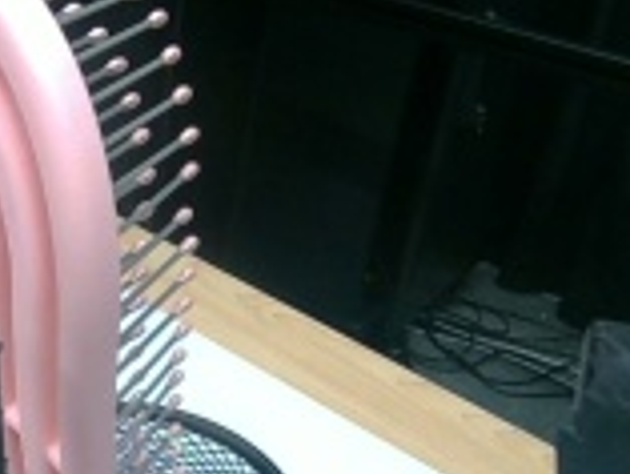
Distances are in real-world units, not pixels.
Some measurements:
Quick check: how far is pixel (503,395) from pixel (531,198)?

53 cm

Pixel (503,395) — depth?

184 cm

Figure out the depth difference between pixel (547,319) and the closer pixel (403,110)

63 cm

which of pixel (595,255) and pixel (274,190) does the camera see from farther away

pixel (595,255)

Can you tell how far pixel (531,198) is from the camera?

214 cm

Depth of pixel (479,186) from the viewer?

187 cm

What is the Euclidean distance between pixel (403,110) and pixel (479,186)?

41 cm

